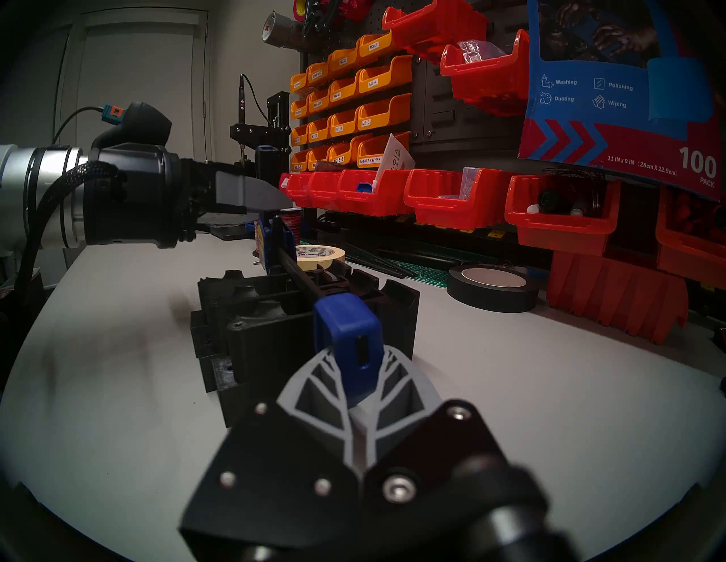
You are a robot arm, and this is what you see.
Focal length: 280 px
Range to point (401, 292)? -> Approx. 18.7 cm
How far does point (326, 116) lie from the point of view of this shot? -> Approx. 71.9 cm
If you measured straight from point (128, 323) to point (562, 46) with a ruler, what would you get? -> Approx. 47.4 cm
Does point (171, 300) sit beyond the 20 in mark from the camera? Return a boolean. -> False
